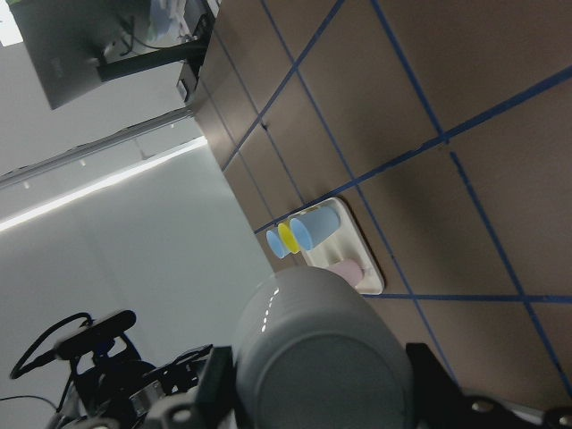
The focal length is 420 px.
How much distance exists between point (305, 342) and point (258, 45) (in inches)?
32.03

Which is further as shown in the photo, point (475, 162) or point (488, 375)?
point (488, 375)

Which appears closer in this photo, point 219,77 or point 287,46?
point 287,46

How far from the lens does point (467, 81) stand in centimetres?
47.9

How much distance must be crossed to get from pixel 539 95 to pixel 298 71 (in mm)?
441

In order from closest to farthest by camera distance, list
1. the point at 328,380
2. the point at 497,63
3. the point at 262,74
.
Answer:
the point at 328,380 → the point at 497,63 → the point at 262,74

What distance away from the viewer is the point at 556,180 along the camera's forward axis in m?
0.441

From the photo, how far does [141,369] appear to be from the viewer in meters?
0.443

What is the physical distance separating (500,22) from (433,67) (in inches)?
4.00

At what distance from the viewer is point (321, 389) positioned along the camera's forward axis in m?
0.131

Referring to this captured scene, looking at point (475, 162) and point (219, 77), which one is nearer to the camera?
point (475, 162)

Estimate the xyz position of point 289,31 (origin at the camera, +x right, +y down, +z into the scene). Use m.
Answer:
(0.002, -0.322, 0.732)

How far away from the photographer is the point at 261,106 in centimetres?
95.5

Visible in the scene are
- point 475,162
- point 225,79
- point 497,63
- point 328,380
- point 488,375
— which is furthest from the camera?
point 225,79

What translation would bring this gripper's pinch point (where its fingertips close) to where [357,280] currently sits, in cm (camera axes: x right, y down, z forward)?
(13.6, 8.3, 72.8)

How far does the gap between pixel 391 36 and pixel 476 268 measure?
13.62 inches

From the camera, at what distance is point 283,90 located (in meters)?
0.841

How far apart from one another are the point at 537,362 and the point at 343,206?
412 mm

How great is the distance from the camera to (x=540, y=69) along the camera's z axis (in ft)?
1.330

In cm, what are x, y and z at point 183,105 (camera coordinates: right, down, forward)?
(-37.4, -39.3, 149.1)

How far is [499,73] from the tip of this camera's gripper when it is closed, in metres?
0.411

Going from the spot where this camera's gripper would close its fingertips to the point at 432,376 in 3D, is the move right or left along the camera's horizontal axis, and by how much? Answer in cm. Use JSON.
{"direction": "right", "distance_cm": 3.3}

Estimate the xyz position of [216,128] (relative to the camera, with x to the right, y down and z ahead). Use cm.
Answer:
(-21.9, -26.6, 128.1)

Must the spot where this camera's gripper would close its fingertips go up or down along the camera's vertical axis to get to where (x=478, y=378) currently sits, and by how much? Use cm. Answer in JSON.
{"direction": "down", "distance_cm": 22.5}

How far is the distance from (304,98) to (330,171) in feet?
0.485

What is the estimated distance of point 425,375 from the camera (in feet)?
0.431

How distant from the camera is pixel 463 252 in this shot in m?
0.610
